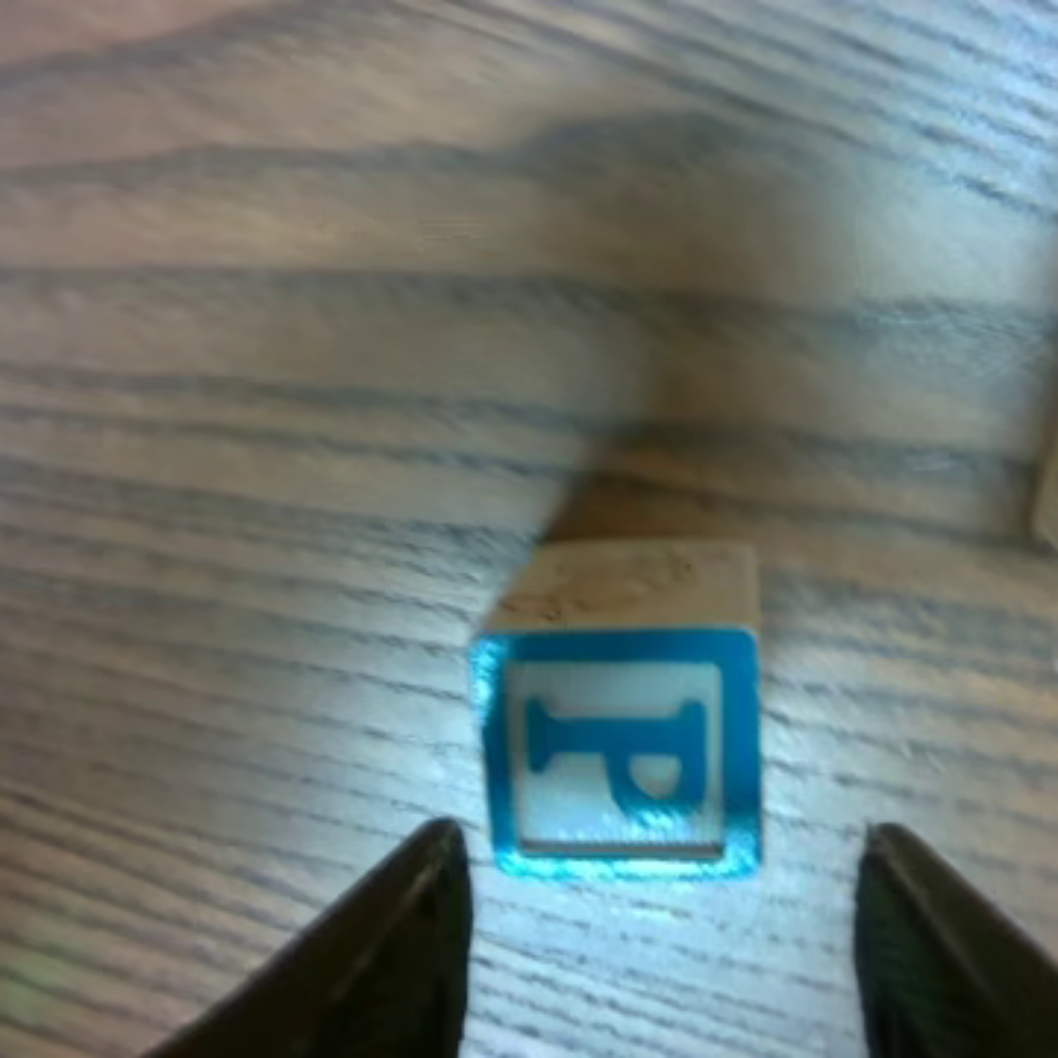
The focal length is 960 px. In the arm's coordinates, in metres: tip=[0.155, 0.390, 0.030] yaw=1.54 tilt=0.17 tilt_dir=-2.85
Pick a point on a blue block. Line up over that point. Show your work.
Blue block: pixel (618, 709)
Spot straight below the gripper: (656, 875)
Gap right in the picture ~ -0.004 m
Gap up in the picture ~ 0.019 m
Picture right, in the arm's axes = (cos(yaw), sin(yaw)) = (cos(1.54), sin(1.54)) = (0.031, 1.000)
Picture up, in the arm's axes = (-sin(yaw), cos(yaw)) = (-1.000, 0.031)
Move = gap right * picture right + gap up * picture up = -0.004 * (0.031, 1.000) + 0.019 * (-1.000, 0.031) = (-0.019, -0.003) m
New position = tip + move = (0.155, 0.390) + (-0.019, -0.003) = (0.136, 0.387) m
Length of the move = sqrt((-0.019)**2 + (-0.003)**2) = 0.019 m
Already lined up (within 0.02 m)? 0.019 < 0.02, so yes
